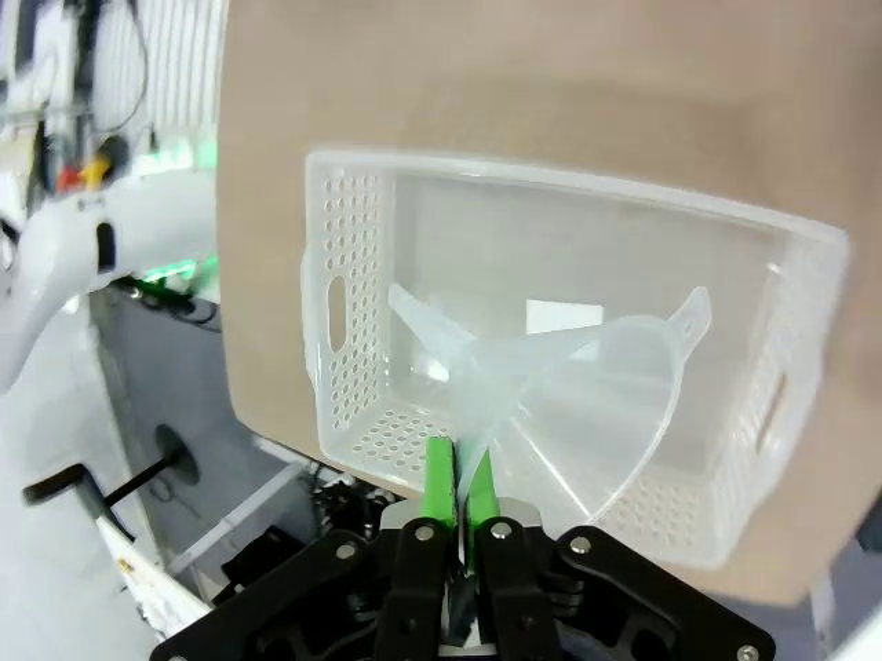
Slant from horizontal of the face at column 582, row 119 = 0 deg
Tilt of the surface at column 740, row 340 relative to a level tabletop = 1 deg
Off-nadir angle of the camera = 33 deg
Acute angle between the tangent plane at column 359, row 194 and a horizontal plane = 87 deg
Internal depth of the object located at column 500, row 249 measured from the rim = 7 cm
